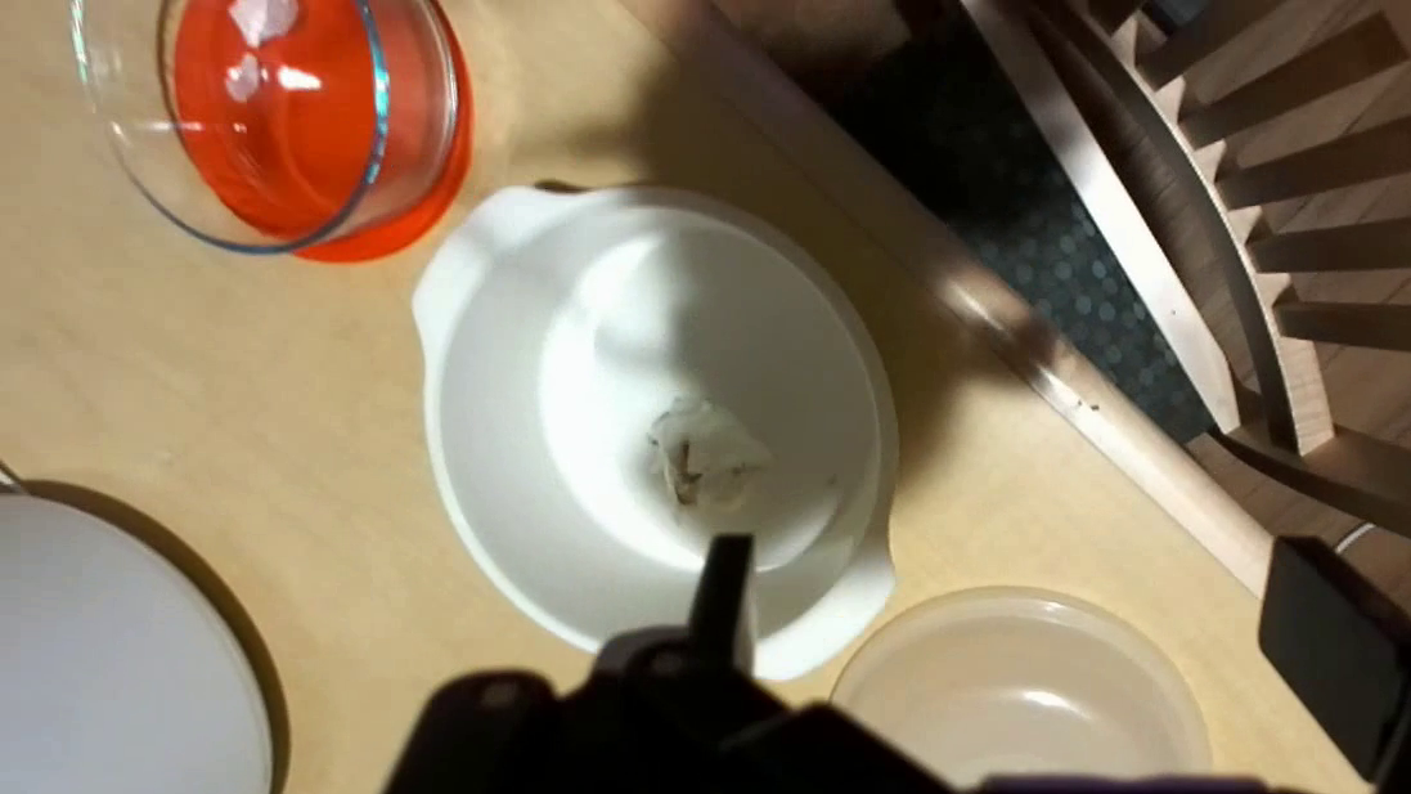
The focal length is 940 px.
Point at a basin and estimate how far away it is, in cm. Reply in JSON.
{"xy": [508, 399], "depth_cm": 46.2}
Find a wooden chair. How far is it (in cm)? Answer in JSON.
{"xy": [1396, 232], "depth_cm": 45.3}
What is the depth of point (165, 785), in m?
0.47
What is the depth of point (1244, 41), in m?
0.52
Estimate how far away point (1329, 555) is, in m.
0.15
